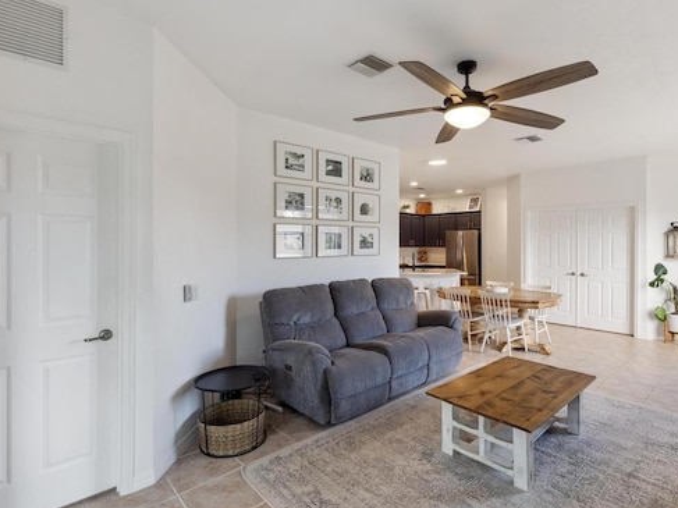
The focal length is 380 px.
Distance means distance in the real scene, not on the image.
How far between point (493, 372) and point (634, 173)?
14.2 feet

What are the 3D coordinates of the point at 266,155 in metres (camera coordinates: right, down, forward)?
(-0.69, -0.96, 3.74)

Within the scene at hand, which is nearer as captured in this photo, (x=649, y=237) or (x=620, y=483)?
(x=620, y=483)

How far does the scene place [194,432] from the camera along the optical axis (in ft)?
9.07

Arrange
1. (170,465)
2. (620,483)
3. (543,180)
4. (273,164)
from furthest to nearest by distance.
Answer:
1. (543,180)
2. (273,164)
3. (170,465)
4. (620,483)

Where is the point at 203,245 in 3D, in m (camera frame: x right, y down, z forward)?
(-1.01, -0.06, 2.97)

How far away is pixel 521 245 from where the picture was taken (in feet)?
20.5

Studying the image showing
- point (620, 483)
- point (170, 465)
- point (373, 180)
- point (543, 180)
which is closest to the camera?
point (620, 483)

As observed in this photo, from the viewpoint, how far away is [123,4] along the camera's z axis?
6.83 feet

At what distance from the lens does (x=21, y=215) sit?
1.97 metres

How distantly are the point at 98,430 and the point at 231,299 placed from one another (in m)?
1.46

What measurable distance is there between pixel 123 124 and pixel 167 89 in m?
0.43

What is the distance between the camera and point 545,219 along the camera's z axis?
6042 mm

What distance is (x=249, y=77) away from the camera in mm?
2911

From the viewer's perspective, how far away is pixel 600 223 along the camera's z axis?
5.37 meters

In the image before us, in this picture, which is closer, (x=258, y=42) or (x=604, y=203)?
(x=258, y=42)

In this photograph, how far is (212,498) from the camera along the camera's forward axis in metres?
2.10

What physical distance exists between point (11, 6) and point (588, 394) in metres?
4.62

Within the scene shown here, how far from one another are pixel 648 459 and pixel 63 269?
11.7 feet

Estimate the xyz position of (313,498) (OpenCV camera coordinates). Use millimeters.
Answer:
(-124, 1314, 2051)

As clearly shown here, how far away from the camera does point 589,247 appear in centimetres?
551

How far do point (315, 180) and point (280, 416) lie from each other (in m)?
2.33
